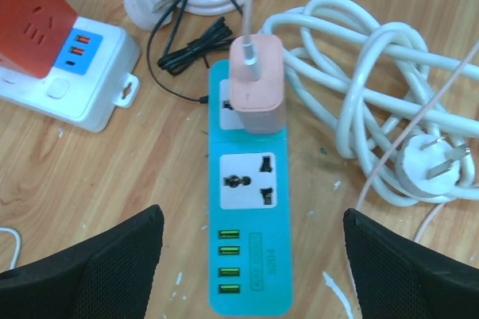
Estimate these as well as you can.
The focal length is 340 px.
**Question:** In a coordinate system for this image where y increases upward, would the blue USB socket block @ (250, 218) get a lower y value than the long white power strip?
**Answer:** yes

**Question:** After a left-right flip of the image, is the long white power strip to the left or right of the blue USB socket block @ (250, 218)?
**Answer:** right

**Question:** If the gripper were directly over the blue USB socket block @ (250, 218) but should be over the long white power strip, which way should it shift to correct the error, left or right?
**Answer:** left

